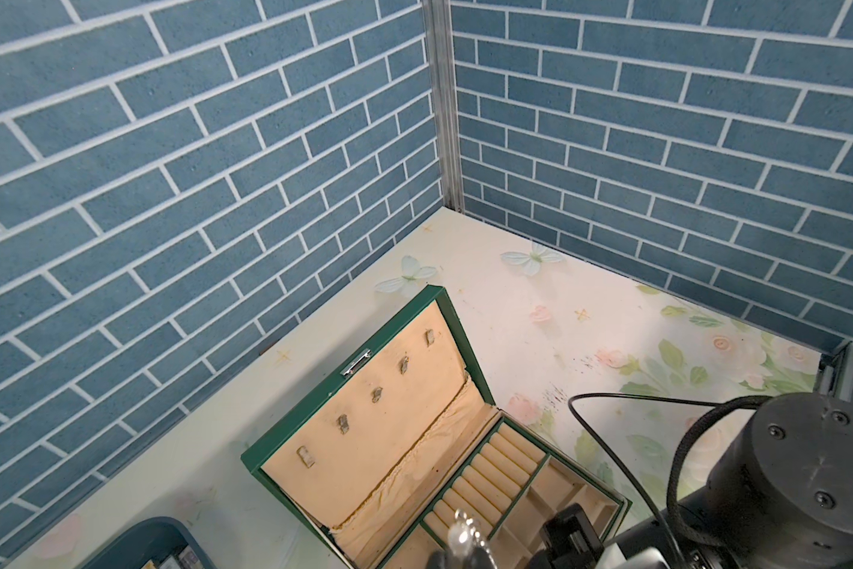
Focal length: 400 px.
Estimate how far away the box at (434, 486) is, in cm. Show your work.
Actual size ≈ 22.4 cm
Edges: (347, 565), (510, 418)
Size in pixels = √((510 - 347)² + (565 - 418)²) = 219 px
Distance from the camera = focal length · actual size / size in pixels = 400 · 22.4 / 219 = 40.9 cm
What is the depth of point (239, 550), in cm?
47.5
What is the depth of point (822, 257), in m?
0.551
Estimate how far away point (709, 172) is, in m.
0.570
